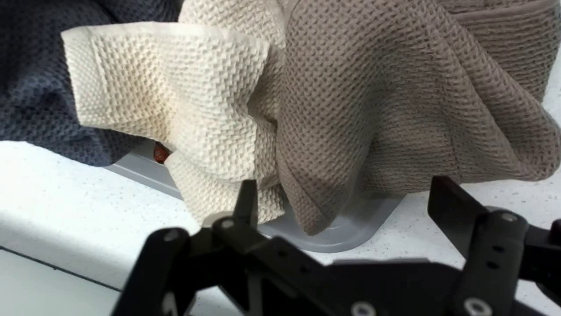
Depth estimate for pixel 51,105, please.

220 mm

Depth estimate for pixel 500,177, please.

223 mm

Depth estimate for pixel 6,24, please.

183 mm

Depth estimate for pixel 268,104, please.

247 mm

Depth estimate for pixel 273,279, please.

86 mm

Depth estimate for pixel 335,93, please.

189 mm

